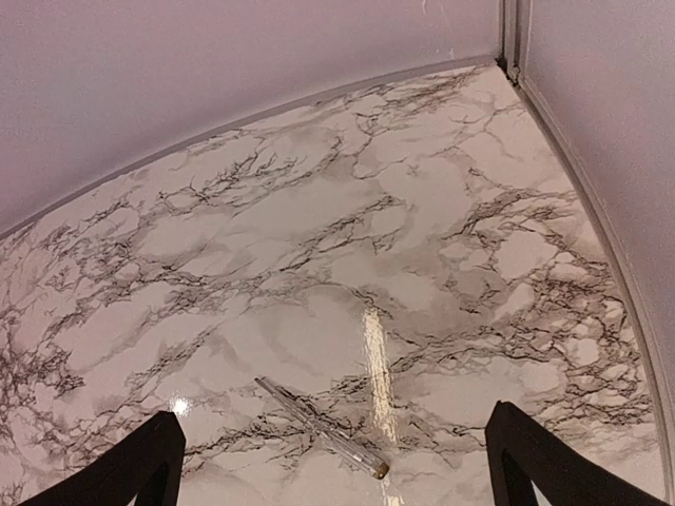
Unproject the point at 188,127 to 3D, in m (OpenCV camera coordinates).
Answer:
(-0.208, -0.182, 0.489)

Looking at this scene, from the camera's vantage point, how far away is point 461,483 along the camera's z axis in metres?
0.213

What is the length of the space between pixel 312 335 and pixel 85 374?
289mm

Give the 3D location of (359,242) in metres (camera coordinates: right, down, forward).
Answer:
(0.027, -0.007, 0.327)

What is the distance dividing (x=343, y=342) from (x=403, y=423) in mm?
82

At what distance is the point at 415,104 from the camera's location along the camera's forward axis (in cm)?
39.0

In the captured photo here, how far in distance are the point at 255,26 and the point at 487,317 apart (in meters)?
0.398

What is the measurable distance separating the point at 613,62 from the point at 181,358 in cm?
48.0

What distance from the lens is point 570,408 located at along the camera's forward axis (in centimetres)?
21.2

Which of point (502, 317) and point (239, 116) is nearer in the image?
point (502, 317)

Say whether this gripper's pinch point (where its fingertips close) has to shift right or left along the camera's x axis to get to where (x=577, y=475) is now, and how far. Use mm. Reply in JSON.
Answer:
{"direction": "right", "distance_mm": 49}

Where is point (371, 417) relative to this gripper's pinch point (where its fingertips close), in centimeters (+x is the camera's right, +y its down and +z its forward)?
(3.0, 7.6, 16.1)

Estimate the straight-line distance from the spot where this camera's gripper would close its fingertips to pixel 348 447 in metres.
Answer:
0.183

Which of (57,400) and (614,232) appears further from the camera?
(57,400)

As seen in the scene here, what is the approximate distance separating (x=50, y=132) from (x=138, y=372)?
1.362ft

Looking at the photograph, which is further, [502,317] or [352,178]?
[352,178]

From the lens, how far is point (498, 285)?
10.75 inches

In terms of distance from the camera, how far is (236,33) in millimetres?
376

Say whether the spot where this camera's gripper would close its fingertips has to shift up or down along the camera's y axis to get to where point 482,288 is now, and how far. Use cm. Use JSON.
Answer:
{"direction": "up", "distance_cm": 2.1}

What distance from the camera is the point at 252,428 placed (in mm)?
275

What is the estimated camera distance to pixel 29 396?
361mm

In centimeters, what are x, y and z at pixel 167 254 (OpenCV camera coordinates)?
(-18.6, 0.5, 39.1)

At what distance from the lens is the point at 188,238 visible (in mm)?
392

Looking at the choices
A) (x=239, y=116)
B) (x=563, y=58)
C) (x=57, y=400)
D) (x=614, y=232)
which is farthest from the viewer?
(x=239, y=116)

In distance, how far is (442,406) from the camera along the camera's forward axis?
0.802 feet

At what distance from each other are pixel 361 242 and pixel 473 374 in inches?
5.89

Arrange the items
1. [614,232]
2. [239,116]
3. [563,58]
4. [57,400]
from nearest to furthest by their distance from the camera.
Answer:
1. [614,232]
2. [563,58]
3. [57,400]
4. [239,116]
